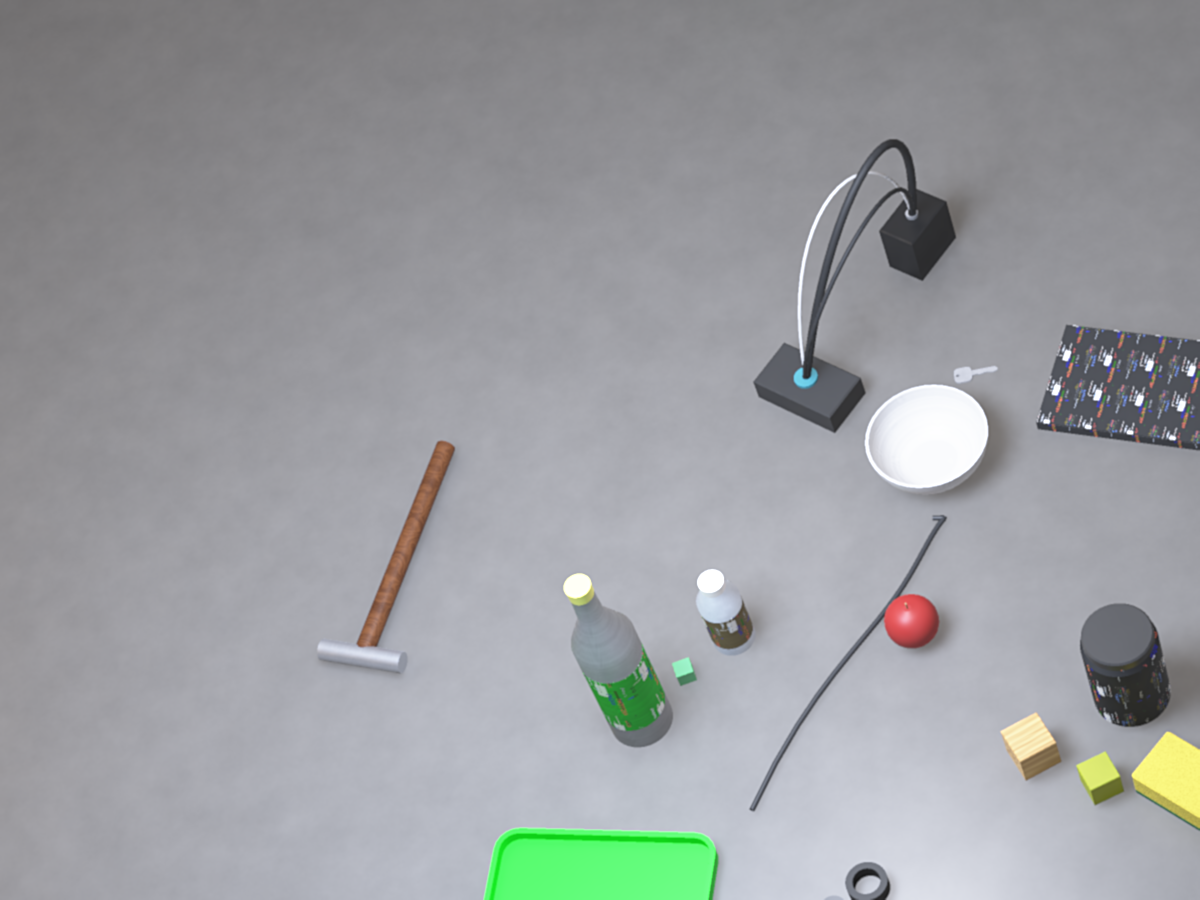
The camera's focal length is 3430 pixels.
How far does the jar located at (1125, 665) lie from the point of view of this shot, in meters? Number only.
3.78
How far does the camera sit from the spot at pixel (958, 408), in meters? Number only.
4.16
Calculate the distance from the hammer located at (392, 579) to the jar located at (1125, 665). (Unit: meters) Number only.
0.95
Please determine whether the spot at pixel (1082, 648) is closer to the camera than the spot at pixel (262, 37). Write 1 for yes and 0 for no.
1
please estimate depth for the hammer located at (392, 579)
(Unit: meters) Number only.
4.24
